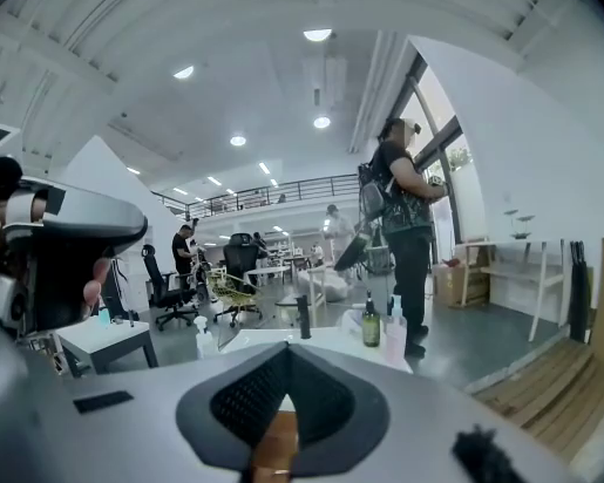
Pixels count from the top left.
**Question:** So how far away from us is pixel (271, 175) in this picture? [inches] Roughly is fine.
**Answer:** 274 inches

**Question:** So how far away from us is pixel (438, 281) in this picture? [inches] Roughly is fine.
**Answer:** 75 inches

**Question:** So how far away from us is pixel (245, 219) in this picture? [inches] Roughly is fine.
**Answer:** 258 inches

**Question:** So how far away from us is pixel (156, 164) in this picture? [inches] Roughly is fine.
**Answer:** 229 inches

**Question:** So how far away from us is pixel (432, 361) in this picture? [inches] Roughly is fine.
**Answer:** 36 inches

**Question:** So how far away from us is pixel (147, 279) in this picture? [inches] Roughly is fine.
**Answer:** 112 inches

